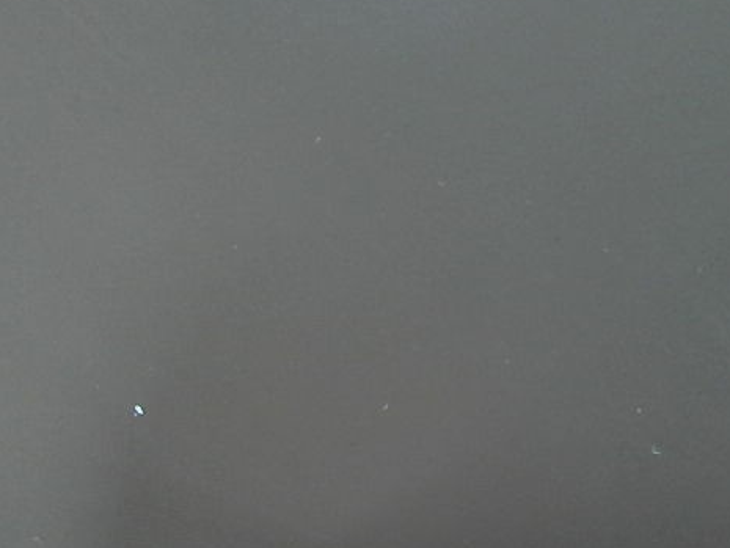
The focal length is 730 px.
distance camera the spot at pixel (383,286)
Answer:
0.232 meters
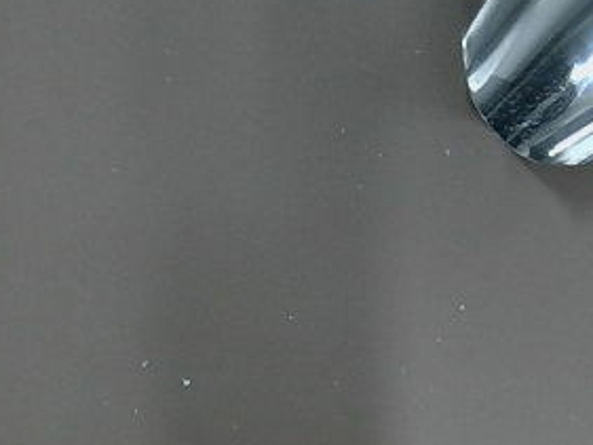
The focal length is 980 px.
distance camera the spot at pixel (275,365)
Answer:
0.399 meters
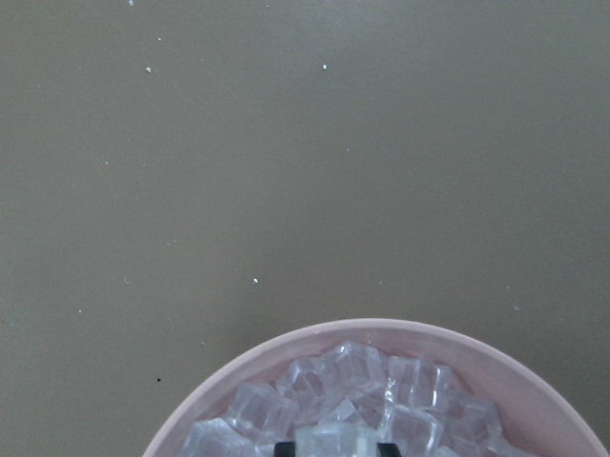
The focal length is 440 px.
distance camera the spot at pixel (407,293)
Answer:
0.272 meters
